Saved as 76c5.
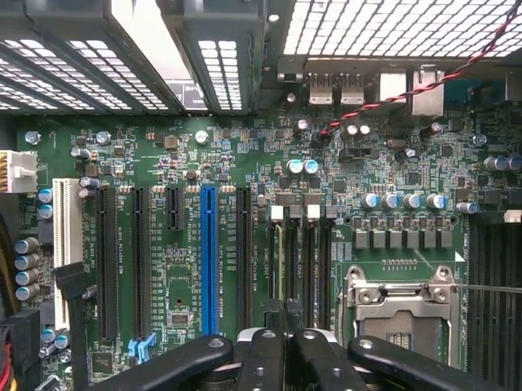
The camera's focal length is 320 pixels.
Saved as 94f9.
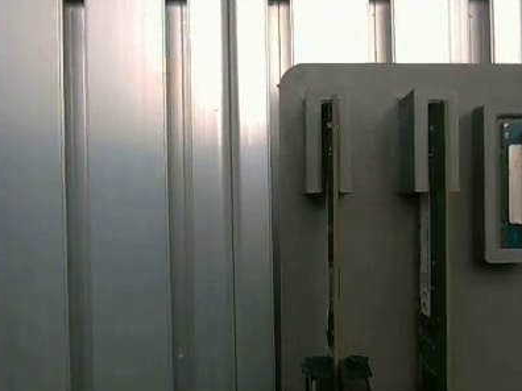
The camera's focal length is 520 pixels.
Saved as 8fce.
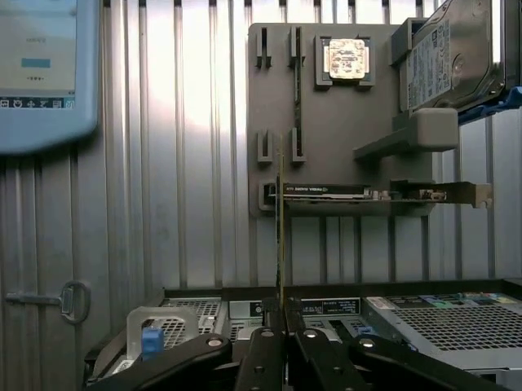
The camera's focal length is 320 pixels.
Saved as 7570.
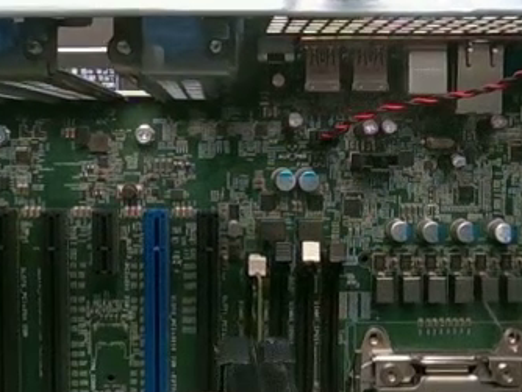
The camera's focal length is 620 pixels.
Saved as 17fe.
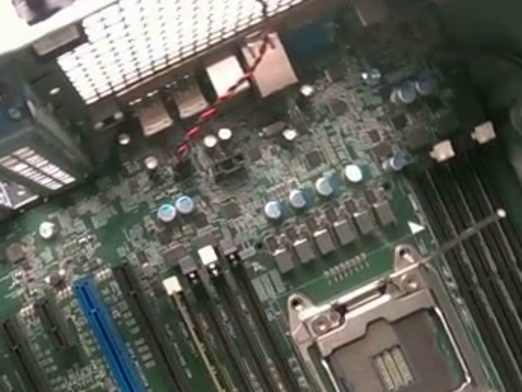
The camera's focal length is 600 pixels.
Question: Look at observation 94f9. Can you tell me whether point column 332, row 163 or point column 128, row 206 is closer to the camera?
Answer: Point column 332, row 163

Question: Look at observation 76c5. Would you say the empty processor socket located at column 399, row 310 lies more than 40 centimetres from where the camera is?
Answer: No

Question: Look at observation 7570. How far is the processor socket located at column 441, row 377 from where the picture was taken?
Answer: About 25.9 centimetres

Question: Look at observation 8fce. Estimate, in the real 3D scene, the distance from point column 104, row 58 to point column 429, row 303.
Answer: About 44.0 centimetres

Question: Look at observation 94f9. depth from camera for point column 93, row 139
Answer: About 20.7 centimetres

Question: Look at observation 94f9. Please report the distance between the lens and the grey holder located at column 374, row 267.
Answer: About 19.3 centimetres

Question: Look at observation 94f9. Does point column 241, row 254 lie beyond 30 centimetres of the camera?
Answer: No

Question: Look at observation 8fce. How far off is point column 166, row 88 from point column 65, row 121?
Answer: About 11.0 centimetres

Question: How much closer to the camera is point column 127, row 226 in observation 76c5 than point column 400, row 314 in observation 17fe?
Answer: 9.2 centimetres

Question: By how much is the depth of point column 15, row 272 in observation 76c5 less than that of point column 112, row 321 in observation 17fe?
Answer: 8.9 centimetres

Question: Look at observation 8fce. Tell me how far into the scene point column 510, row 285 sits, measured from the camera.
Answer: About 34.2 centimetres

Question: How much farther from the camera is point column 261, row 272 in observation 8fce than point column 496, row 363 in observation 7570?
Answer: 10.1 centimetres

